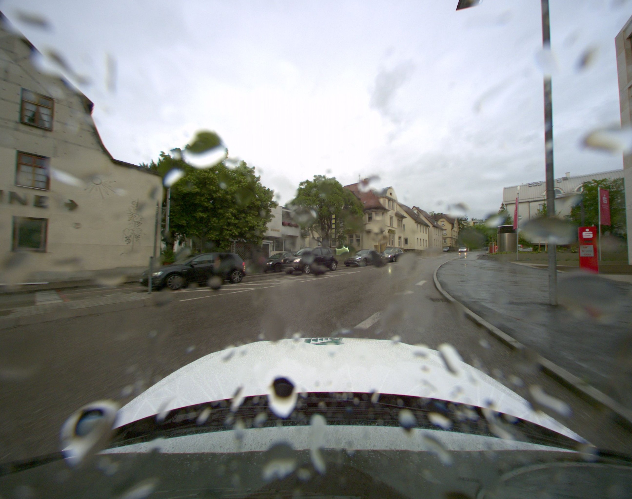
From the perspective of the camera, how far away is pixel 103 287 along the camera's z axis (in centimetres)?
1309

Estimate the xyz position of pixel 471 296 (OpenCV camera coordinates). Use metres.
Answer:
(4.18, 1.32, 6.54)

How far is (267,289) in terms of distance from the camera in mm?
8525

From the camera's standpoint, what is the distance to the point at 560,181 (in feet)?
161

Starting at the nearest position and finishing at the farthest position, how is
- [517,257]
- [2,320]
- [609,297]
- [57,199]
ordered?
[2,320] → [609,297] → [57,199] → [517,257]

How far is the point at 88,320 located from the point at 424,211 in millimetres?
71431

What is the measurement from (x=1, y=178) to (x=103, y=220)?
380 cm

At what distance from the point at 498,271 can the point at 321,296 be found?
1045 centimetres

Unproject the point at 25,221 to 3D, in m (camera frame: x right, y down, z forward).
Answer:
(-14.05, -1.24, 11.27)

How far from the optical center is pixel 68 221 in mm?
12243

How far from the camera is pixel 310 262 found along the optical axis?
1457cm

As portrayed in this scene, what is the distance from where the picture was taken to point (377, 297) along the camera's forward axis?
7.08 metres

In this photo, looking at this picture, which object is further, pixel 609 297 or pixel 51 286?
pixel 51 286

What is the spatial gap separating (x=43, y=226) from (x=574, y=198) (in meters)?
66.3

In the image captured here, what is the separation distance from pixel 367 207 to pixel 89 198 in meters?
33.4

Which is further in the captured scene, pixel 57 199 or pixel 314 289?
pixel 57 199

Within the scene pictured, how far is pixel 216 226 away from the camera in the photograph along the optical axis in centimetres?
1873

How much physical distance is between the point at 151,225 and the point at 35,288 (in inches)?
224

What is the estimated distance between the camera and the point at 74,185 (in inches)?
489

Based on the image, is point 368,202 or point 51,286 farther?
point 368,202

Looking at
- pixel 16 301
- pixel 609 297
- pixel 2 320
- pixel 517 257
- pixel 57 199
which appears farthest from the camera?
pixel 517 257

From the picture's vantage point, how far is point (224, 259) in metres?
10.8

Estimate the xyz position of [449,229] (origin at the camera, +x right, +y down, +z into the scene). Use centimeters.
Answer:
(4334, -626, 7933)
